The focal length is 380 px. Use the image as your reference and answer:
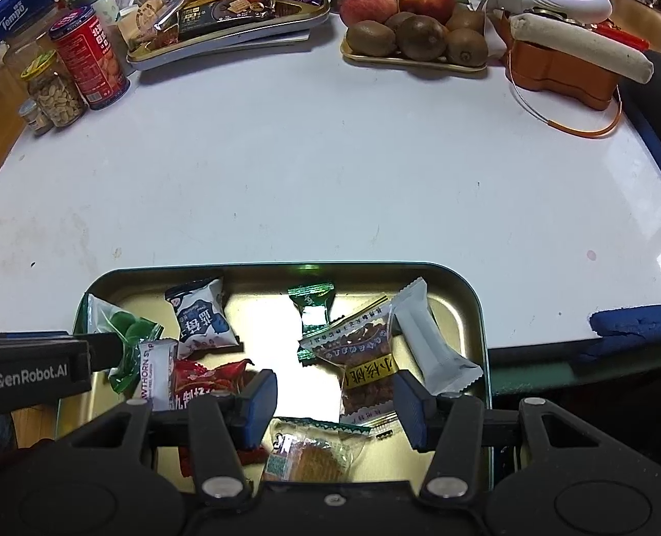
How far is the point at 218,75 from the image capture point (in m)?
0.461

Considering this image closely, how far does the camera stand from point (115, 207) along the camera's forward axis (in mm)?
364

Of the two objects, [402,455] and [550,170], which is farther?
[550,170]

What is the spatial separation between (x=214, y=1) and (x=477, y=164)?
438mm

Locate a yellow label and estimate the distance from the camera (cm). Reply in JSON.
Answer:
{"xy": [363, 366], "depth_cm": 22.4}

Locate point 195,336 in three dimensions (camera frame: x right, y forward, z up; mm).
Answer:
(-96, 257, -48)

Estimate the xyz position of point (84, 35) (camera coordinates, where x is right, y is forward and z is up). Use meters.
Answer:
(-0.334, 0.367, 0.319)

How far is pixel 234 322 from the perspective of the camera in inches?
11.11

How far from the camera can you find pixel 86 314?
0.268m

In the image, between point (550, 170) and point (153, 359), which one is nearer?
point (153, 359)

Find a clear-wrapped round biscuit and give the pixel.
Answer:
(312, 453)

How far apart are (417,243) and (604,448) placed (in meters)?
0.261

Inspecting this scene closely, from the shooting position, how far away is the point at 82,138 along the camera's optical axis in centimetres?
44.3

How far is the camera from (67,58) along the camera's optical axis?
0.381m

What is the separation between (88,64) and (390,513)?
59.5 centimetres

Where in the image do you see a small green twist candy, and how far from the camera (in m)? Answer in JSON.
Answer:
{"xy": [315, 307], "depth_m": 0.275}

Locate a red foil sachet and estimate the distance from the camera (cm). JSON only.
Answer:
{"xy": [209, 376], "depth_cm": 24.3}

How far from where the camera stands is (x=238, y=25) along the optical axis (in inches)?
16.92

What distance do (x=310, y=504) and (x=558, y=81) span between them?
516 millimetres

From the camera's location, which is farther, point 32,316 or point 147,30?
point 147,30

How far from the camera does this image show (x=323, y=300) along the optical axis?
0.276 meters

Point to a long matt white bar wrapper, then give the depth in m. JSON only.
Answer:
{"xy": [430, 343], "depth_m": 0.237}
